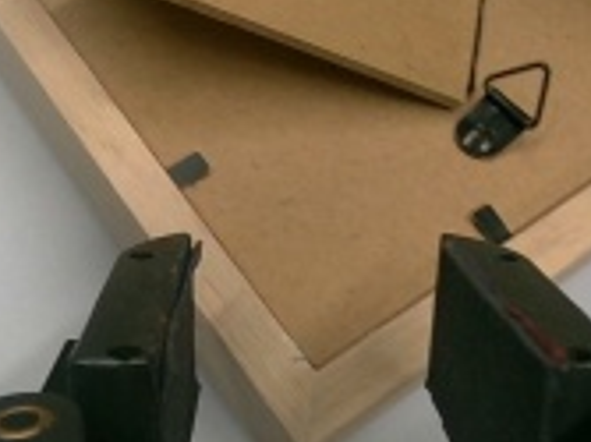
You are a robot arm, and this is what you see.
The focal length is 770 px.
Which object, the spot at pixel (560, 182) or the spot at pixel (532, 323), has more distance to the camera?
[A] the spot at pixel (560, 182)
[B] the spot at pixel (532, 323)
[A] the spot at pixel (560, 182)
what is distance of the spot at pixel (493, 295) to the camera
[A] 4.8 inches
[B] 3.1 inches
[B] 3.1 inches
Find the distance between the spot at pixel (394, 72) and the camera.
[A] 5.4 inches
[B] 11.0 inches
[A] 5.4 inches
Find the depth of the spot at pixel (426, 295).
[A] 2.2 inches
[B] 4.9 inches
[B] 4.9 inches
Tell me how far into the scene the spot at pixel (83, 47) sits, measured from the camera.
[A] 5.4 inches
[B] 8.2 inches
[A] 5.4 inches
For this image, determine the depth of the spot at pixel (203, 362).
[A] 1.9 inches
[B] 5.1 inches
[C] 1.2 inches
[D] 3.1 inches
[B] 5.1 inches
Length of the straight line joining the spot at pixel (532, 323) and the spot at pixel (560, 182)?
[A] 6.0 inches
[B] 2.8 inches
[B] 2.8 inches
